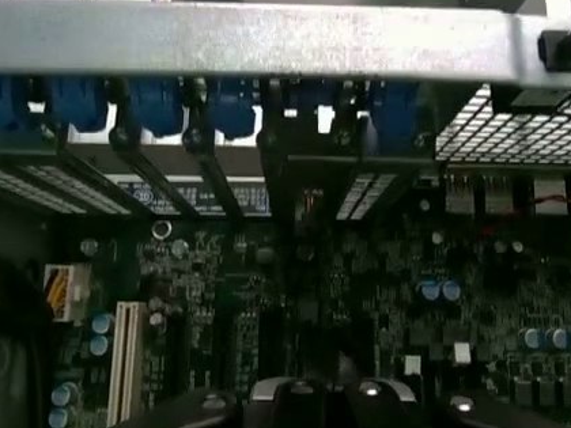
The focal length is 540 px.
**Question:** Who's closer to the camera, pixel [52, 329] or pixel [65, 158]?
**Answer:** pixel [65, 158]

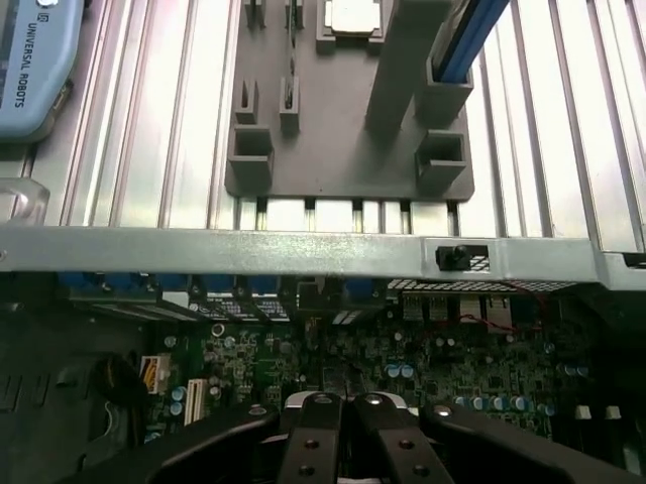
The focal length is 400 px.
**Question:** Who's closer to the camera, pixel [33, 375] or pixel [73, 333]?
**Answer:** pixel [33, 375]

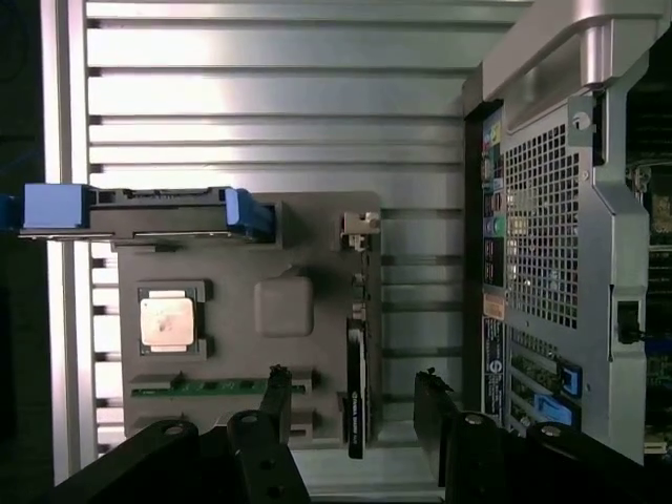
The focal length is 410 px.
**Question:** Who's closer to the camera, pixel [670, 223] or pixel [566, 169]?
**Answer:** pixel [566, 169]

